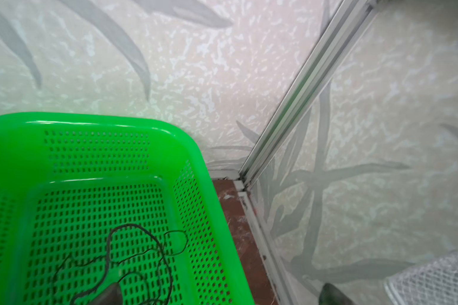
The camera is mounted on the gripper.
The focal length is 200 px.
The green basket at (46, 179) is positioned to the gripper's left.
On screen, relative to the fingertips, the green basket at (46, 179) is higher.
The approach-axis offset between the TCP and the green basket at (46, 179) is 8 inches.
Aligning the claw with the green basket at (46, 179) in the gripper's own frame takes 10 inches to the left and 2 inches down.
